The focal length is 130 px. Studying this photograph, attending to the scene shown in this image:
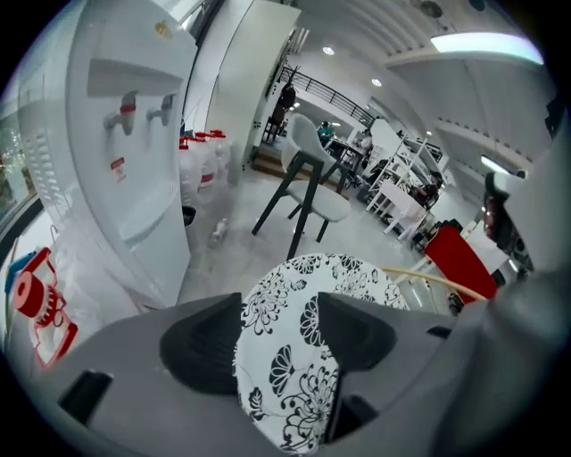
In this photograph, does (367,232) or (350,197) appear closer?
(367,232)

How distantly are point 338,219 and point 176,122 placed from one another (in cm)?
66.9

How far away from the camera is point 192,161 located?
590 millimetres

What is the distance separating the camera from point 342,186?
2.859ft

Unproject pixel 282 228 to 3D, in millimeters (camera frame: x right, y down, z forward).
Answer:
(-7, -9, 1091)

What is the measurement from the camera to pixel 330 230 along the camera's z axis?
137.7cm

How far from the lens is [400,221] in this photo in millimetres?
2155

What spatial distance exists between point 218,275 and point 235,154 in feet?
3.507

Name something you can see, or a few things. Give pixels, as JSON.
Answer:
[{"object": "cushion", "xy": [293, 357]}]

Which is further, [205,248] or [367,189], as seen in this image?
[367,189]

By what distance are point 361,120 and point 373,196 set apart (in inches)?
128.21

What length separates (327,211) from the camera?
0.597 meters

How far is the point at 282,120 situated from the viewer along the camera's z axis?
2.318m

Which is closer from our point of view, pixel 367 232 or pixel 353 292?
pixel 353 292

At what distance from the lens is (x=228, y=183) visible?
1.307 m

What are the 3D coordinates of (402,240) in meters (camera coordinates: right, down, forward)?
(2.435, 0.233, 2.209)

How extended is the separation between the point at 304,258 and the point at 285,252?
63.7cm

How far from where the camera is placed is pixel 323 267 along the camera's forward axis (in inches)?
11.11
